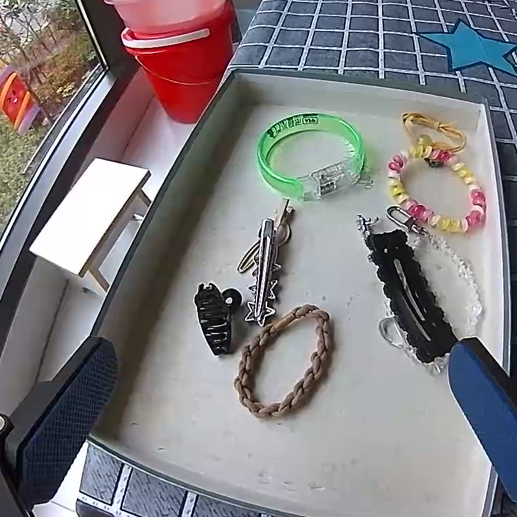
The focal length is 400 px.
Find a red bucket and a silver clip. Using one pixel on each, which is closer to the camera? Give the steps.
Red bucket: pixel (186, 64), depth: about 102.1 cm
Silver clip: pixel (394, 213), depth: about 25.4 cm
Compare the depths: 25.4 < 102.1
Answer: silver clip
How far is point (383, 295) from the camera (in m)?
0.222
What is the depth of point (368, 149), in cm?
29.0
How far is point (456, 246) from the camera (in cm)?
23.6
